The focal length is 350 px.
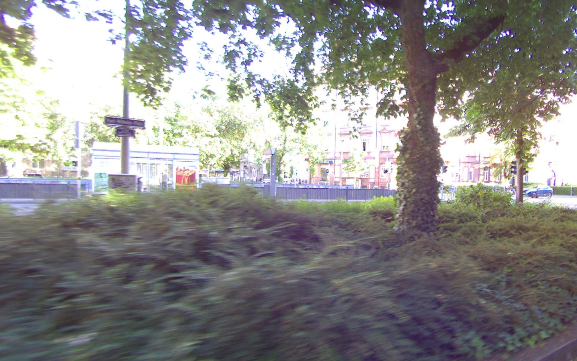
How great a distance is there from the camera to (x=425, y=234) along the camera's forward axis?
509 centimetres

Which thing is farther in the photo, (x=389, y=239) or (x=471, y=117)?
(x=471, y=117)

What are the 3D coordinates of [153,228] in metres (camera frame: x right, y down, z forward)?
(-1.17, 0.40, 3.11)

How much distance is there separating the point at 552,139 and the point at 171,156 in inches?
2499

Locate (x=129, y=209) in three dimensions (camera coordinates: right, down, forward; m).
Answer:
(-1.78, 0.31, 4.06)

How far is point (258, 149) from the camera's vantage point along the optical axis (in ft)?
122

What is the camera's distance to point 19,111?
33.3 metres

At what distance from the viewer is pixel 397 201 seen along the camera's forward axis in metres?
5.86

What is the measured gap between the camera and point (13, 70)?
278 inches

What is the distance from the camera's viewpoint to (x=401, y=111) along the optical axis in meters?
6.33

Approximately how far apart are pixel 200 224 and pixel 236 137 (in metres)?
37.5

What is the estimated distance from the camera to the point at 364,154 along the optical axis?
2031 inches

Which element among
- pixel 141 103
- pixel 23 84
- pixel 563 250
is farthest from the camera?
pixel 23 84

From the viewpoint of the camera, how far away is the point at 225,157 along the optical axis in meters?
41.4

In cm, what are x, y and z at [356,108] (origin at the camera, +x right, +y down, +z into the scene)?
(190, -192, 966)

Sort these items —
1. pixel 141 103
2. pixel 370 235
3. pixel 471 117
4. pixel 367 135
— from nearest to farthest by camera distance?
pixel 370 235
pixel 141 103
pixel 471 117
pixel 367 135

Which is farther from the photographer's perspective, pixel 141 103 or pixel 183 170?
pixel 183 170

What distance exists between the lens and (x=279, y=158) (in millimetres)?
41865

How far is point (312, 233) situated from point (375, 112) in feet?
11.4

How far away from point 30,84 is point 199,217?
38808mm

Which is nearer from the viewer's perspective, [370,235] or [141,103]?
[370,235]

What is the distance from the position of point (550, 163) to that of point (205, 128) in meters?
57.4

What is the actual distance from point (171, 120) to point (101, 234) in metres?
40.5
